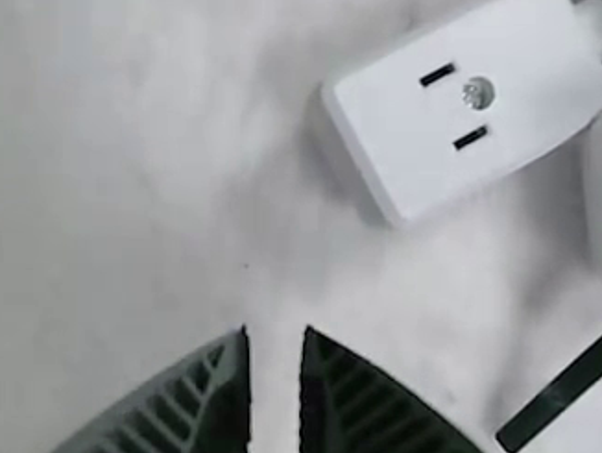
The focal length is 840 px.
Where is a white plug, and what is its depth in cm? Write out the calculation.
Position in the image: (486, 91)
Edge pixels: (441, 25), (514, 171)
Span in the image = √((514 − 441)² + (171 − 25)²) = 163 px
Actual span ≈ 2.4 cm
Distance from the camera = focal length × actual span ÷ span in the image = 840 × 2.4 ÷ 163 = 12.4 cm
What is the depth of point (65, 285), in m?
0.160
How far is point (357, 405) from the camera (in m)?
0.113
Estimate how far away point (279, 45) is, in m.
0.154
